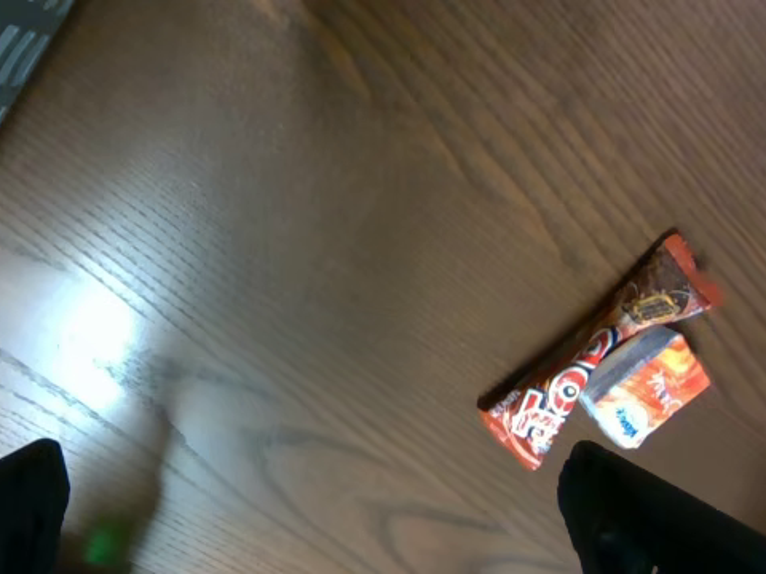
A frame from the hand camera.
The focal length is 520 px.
estimated depth of the packet located at <664, 294> = 0.32 metres
the packet located at <664, 294> sideways correction = Right: 0.22 metres
